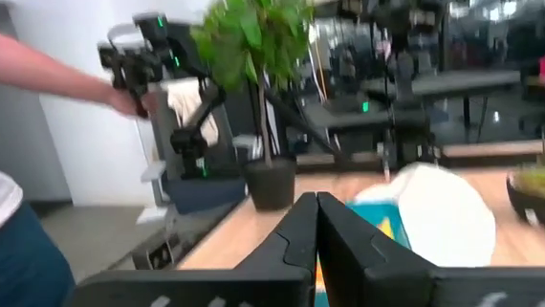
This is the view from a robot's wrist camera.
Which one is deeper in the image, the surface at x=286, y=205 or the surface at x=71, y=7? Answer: The surface at x=71, y=7
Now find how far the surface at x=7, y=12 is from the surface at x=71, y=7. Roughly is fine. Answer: About 2 ft
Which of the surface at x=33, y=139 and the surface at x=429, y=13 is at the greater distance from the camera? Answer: The surface at x=33, y=139
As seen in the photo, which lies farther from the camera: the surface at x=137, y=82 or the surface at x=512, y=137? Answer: The surface at x=512, y=137
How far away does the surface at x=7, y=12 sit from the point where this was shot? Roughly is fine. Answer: About 10 ft
